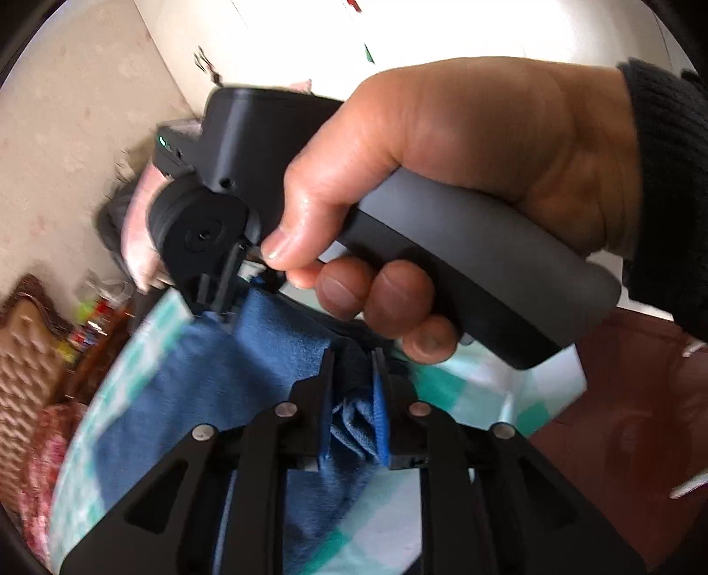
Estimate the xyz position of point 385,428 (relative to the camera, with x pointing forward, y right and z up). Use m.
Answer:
(0.072, 0.010, -0.040)

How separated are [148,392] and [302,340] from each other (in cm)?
16.9

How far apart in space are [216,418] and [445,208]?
0.557ft

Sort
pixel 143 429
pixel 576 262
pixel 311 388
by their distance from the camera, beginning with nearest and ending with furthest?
pixel 576 262 < pixel 311 388 < pixel 143 429

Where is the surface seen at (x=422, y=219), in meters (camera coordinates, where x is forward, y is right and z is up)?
(0.067, 0.018, 0.018)

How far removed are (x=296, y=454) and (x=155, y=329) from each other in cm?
49.2

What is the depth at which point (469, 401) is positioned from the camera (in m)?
0.138

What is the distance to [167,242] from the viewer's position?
0.268 ft

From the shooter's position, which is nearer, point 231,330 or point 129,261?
point 231,330

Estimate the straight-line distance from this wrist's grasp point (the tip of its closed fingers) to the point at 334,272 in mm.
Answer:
59

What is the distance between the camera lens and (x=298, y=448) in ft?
0.212

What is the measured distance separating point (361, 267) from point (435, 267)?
0.025 meters

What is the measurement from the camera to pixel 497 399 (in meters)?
0.130

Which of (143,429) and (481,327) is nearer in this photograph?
(481,327)

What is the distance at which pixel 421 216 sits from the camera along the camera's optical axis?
0.219ft

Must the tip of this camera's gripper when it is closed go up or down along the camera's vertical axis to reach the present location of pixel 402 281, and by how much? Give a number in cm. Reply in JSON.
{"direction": "up", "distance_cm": 3.8}

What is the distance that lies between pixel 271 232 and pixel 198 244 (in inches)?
1.17

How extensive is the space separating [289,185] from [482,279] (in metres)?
0.060

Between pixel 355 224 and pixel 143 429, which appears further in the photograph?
pixel 143 429

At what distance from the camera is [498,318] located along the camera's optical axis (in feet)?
0.212

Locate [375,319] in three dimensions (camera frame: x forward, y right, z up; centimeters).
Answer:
(8.5, 0.7, -0.9)

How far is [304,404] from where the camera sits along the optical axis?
0.273ft

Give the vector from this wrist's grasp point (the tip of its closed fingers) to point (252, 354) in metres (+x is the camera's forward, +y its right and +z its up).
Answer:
(0.033, -0.064, -0.006)

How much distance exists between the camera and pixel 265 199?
83 millimetres

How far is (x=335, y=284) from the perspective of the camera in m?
0.087

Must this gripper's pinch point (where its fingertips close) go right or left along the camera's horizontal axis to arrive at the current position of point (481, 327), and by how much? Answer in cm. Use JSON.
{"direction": "right", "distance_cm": 3.7}

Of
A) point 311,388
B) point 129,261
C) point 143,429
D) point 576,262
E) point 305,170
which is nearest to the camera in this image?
point 576,262
